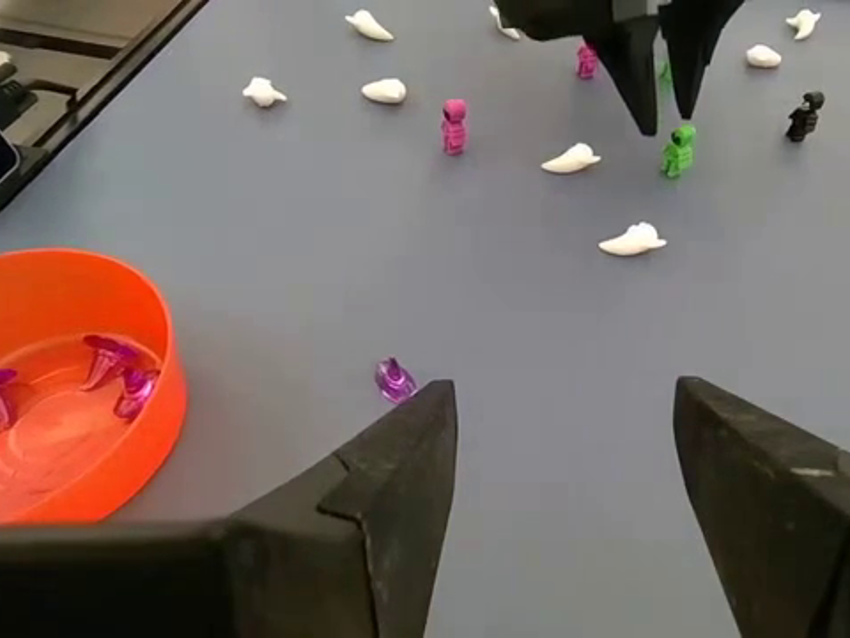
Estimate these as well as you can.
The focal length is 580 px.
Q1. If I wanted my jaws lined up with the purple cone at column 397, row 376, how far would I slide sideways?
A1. The sideways correction needed to align the end effector with the purple cone at column 397, row 376 is 2.4 inches left.

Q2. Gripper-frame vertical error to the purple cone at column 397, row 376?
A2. The gripper's vertical error to the purple cone at column 397, row 376, expressed in its own frame, is 2.4 inches down.

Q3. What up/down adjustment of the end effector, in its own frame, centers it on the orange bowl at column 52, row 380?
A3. The TCP, moving up or down in the end effector's frame to center on the orange bowl at column 52, row 380, needs to go 2.2 inches down.

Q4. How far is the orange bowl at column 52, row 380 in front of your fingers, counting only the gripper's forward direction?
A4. Depth-wise, along the approach, the orange bowl at column 52, row 380 lies in front of the fingers by 4.8 inches.

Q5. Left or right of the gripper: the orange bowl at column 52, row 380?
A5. Compared with the jaws, the orange bowl at column 52, row 380 is off to the left.

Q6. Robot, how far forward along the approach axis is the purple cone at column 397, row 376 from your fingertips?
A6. To be level with the purple cone at column 397, row 376, the gripper must still advance 5.4 inches.

